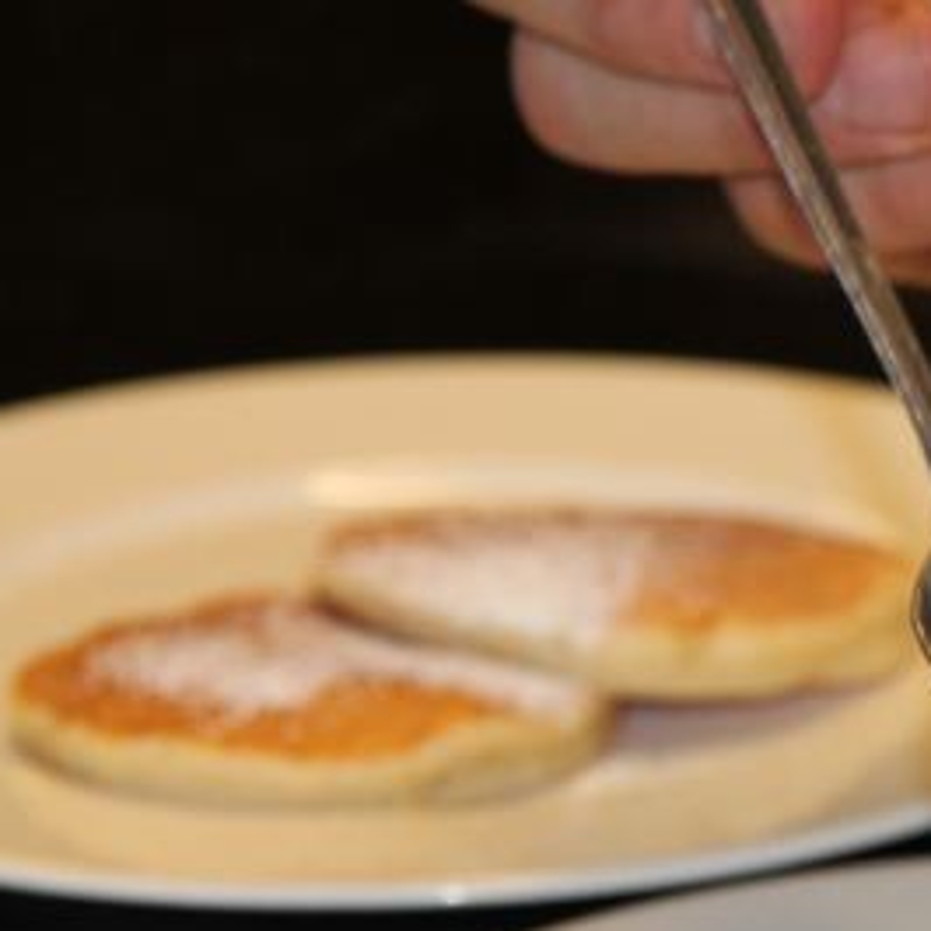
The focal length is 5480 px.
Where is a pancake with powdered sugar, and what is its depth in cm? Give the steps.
Location: (628, 593)
Edge pixels: (320, 565), (908, 628)
Size in pixels = √((908 − 320)² + (628 − 565)²) = 591 px
True size ≈ 9.6 cm
Depth = focal length × true size / size in pixels = 5480 × 9.6 / 591 = 89.0 cm
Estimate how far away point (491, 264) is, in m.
1.19
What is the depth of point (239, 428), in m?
1.01
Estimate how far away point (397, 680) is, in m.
0.86
